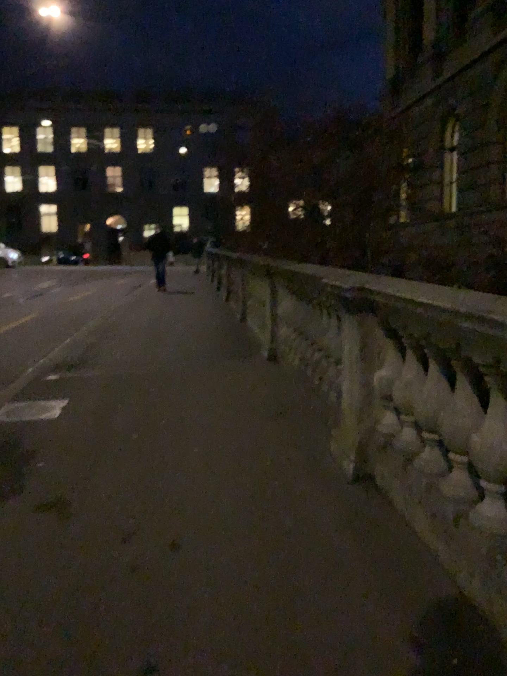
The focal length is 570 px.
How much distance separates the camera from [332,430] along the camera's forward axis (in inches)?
138

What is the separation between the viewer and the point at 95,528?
8.68ft

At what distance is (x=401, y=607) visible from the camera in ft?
6.45

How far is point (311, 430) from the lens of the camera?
3840mm

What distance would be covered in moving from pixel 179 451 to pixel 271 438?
0.61 meters

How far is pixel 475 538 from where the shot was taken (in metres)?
2.00

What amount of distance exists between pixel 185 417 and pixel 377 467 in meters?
1.76

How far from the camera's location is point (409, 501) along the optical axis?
2.49 meters

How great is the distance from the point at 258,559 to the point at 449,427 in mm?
935

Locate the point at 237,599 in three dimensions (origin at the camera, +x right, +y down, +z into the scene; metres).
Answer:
(-0.05, 0.98, 2.07)

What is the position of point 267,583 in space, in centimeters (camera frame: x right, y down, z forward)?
(5, 96, 215)

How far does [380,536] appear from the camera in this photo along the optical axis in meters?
2.44

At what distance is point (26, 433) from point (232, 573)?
2413 mm

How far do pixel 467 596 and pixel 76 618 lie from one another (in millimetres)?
1363

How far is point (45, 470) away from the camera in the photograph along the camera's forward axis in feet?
11.1

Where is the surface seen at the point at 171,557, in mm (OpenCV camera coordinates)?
(-337, 946, 2365)

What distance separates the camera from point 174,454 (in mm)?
3541
